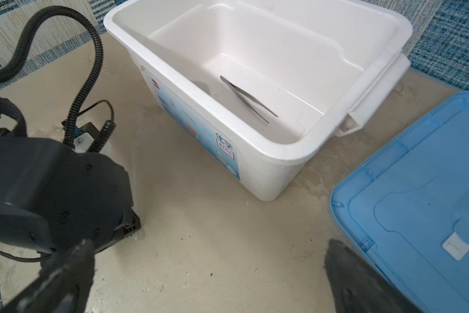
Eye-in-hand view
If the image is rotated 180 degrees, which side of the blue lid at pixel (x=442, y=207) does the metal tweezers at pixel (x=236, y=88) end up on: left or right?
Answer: right
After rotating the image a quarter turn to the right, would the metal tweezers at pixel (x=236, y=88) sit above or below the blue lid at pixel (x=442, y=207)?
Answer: above
